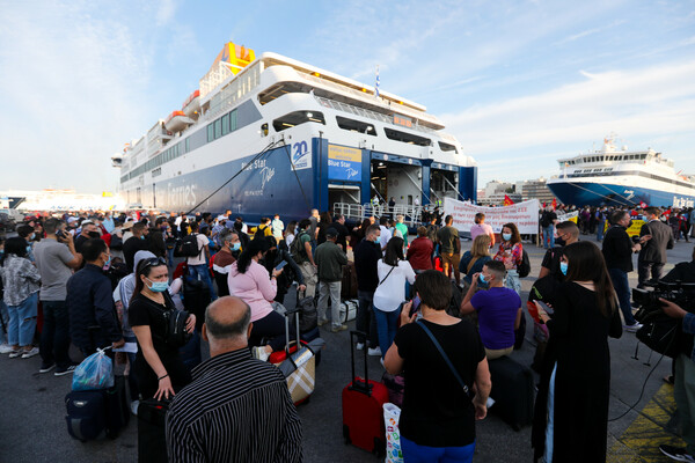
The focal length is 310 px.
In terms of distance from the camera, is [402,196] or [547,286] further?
[402,196]

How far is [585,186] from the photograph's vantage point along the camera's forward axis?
29.3 meters

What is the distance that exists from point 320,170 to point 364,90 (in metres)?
9.44

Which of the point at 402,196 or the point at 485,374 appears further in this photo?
the point at 402,196

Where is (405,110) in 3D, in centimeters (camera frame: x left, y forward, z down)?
(-380, 2036, -786)

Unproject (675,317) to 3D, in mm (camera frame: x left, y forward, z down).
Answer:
(-2574, 2457, 676)

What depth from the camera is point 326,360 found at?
4113 mm

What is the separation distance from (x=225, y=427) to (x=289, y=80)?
1603 cm

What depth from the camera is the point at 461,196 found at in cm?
1945

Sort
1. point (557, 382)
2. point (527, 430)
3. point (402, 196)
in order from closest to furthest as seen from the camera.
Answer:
point (557, 382) < point (527, 430) < point (402, 196)

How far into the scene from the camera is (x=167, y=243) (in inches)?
387

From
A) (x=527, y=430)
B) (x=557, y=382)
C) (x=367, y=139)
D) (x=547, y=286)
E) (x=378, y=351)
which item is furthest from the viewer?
(x=367, y=139)

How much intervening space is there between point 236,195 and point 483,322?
55.7 ft

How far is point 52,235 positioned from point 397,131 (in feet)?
51.5

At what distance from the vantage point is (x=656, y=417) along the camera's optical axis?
2.94 m

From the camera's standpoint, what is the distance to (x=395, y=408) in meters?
2.33

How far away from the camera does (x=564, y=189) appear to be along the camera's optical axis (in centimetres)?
3011

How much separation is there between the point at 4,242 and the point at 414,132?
55.5 feet

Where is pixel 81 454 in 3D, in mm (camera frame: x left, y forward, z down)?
(2160, 2547, 1812)

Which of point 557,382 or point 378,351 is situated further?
point 378,351

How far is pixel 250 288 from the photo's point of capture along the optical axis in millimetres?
3230

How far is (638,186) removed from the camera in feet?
98.6

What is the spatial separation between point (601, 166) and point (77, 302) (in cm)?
4232
